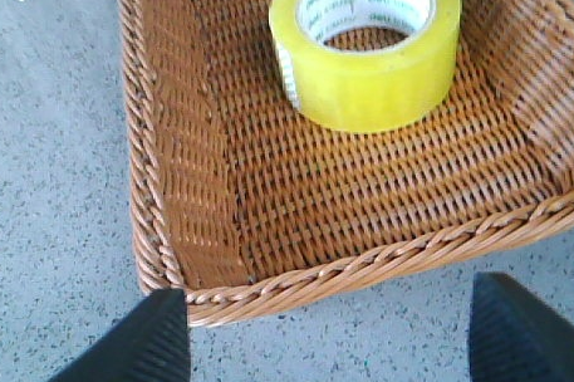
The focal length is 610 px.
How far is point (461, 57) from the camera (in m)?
0.392
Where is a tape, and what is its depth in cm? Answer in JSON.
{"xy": [353, 91], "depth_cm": 33.2}
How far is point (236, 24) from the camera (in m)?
0.429
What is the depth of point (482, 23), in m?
0.387
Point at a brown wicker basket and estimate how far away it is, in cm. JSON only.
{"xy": [266, 212], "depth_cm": 33.2}
